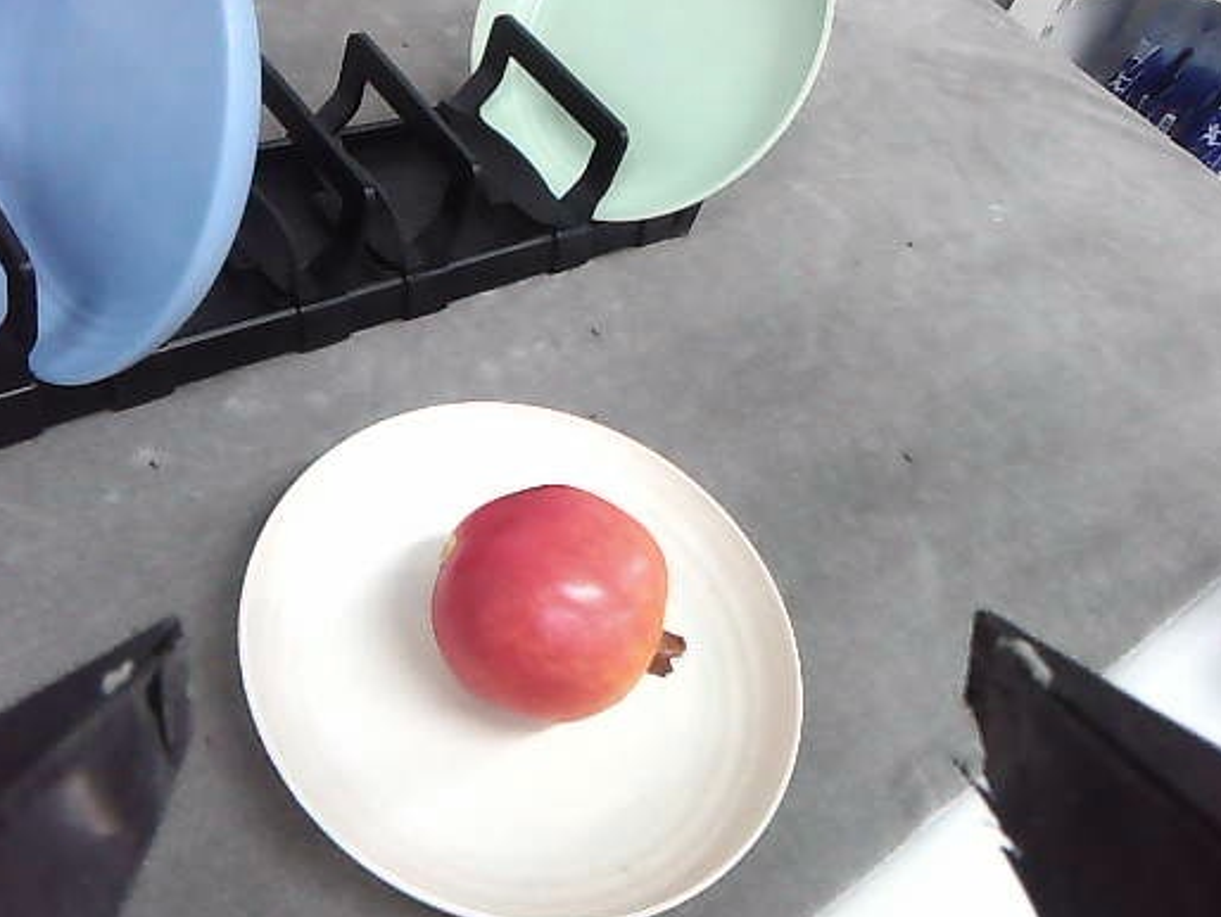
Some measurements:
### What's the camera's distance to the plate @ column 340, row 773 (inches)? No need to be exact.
roughly 14in

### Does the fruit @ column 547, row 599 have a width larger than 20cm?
no

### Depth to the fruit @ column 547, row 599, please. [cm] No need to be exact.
roughly 34cm

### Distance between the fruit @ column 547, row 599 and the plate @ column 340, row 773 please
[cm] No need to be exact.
roughly 9cm

